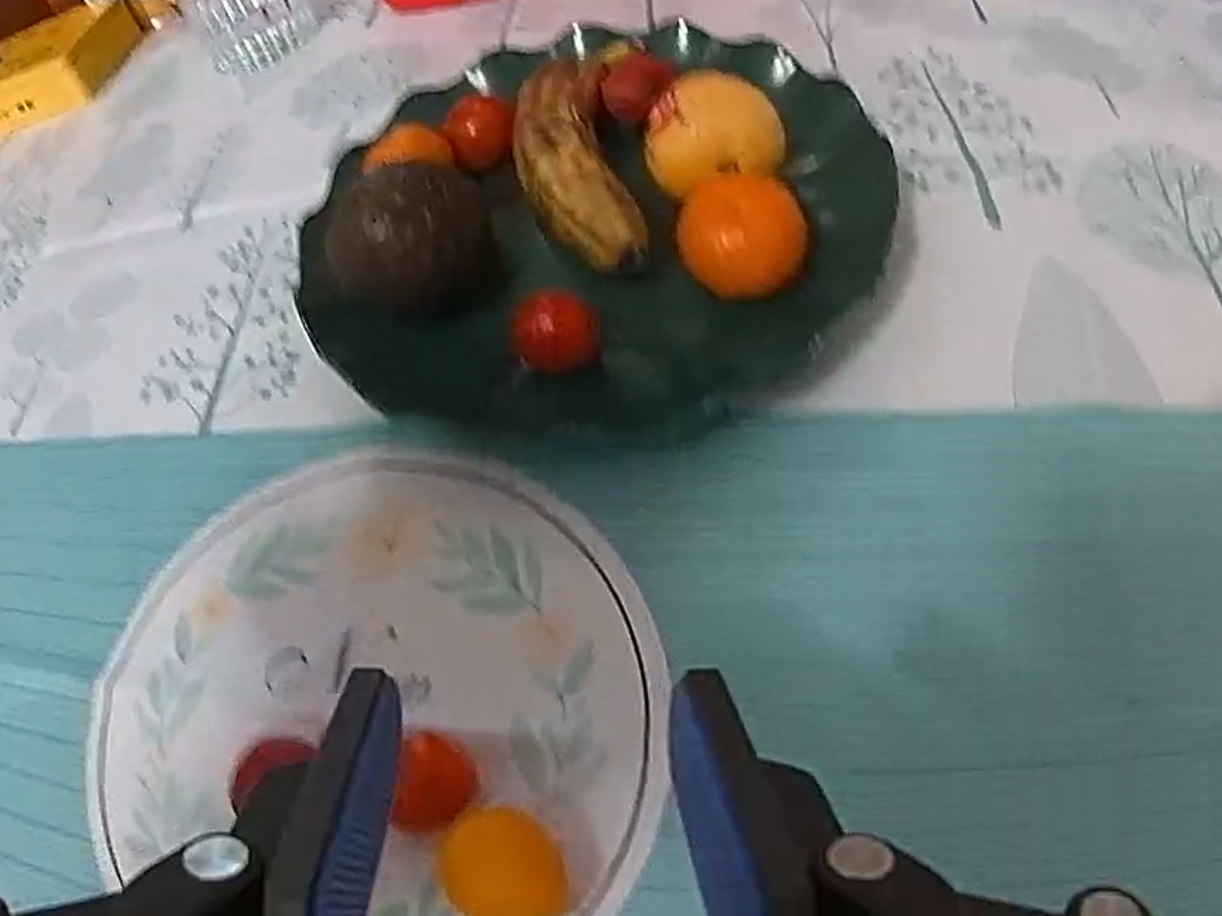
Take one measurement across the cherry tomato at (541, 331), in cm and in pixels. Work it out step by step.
True size ~ 3.0 cm
Opposite edges: (511, 331), (598, 331)
Size in the image = 598 - 511 = 87 px
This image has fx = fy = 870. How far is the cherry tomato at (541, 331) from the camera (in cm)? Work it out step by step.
Distance from the camera = focal length * true size / size in the image = 870 * 3.0 / 87 = 30.0 cm
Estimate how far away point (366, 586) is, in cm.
28.4
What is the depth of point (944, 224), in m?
0.31
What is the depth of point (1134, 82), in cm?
32.6
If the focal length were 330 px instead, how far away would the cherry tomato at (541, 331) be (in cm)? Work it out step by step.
Distance from the camera = focal length * true size / size in the image = 330 * 3.0 / 87 = 11.4 cm
